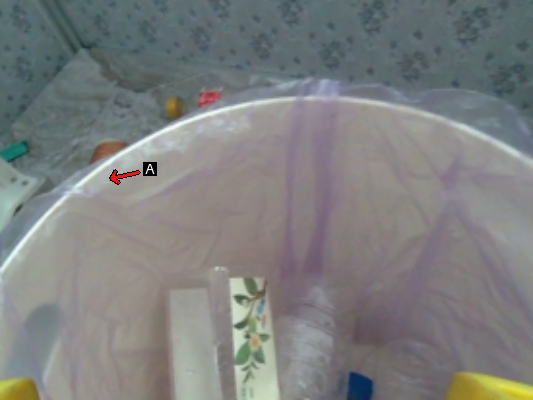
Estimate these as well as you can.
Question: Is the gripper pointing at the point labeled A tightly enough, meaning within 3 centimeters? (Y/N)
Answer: N

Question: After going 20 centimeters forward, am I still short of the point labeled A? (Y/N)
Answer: N

